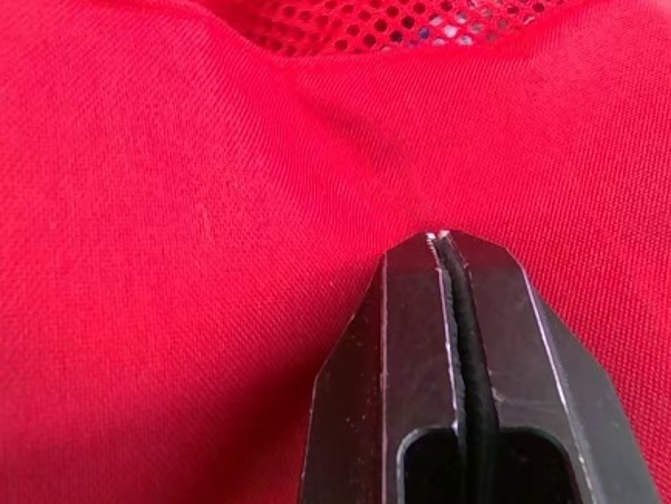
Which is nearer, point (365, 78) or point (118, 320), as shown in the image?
point (118, 320)

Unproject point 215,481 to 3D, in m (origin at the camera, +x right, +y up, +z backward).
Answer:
(-0.015, -0.030, -0.080)

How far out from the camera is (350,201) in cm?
9.6

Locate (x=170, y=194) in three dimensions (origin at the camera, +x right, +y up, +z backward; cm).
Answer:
(-2.3, 0.8, -8.4)

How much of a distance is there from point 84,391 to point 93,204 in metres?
0.02

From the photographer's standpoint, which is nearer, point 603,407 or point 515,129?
point 603,407

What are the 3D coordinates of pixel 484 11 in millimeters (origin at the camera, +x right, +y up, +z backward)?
(29, 48, -116)

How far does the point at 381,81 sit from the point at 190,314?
0.176 feet

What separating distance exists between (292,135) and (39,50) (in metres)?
0.04

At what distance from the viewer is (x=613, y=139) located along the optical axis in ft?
0.33

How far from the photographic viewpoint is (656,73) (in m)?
0.10

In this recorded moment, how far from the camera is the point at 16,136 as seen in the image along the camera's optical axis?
80 mm

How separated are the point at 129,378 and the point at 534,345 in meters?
0.05

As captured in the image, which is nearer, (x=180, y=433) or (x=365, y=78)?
(x=180, y=433)

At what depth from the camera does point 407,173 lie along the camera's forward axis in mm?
100

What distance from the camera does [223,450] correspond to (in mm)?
80

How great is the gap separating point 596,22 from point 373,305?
79 millimetres

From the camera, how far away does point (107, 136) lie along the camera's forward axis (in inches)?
3.28

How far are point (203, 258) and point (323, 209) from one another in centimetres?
2.0

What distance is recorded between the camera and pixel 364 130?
0.337 ft

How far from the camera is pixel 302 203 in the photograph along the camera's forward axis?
0.298 feet
